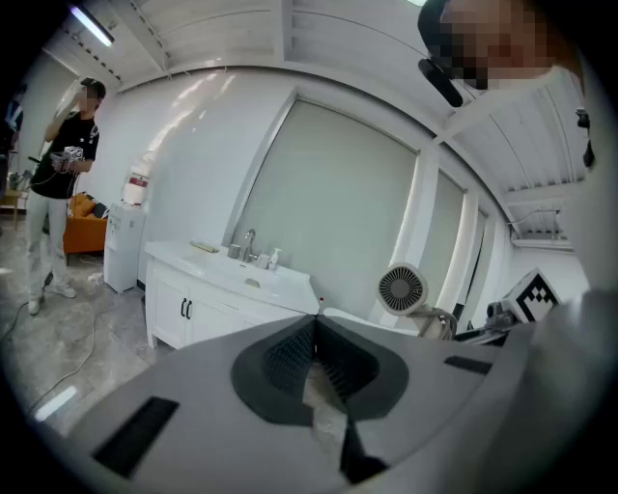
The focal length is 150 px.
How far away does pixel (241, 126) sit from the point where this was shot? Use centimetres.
Around 104.4 centimeters.

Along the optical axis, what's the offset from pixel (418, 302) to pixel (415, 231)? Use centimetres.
Around 113.0 centimeters.

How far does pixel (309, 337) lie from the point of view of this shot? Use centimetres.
Around 9.8 centimeters.

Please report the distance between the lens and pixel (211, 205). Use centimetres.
Around 104.8 centimeters.

